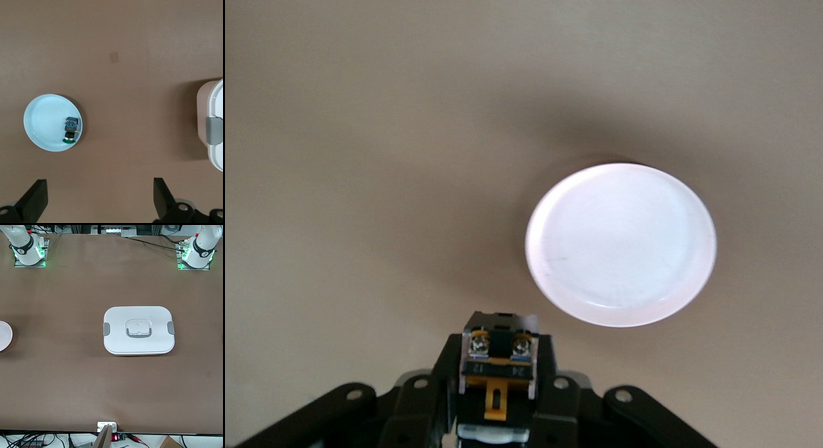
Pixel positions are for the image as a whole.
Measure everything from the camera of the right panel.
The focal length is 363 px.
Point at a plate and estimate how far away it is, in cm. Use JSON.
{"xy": [620, 245], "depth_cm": 38.0}
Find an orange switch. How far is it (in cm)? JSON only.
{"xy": [498, 369], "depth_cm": 12.4}
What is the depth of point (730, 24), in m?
0.290
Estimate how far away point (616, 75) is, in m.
0.321
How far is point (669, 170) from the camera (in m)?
0.344
